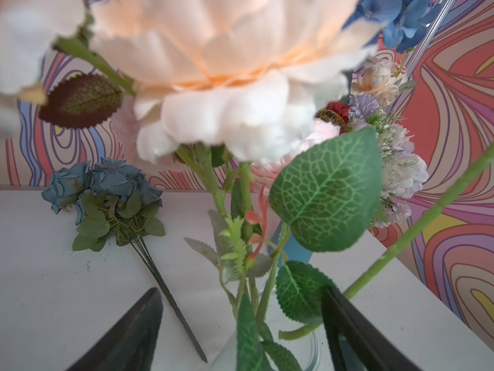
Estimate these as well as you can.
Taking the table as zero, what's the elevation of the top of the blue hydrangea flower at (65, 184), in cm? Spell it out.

twelve centimetres

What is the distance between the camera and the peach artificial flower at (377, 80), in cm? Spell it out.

thirty-six centimetres

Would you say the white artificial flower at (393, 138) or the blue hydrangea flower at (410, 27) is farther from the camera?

the white artificial flower

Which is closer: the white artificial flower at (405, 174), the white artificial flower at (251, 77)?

the white artificial flower at (251, 77)

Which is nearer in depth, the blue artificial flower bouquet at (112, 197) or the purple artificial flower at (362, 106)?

the purple artificial flower

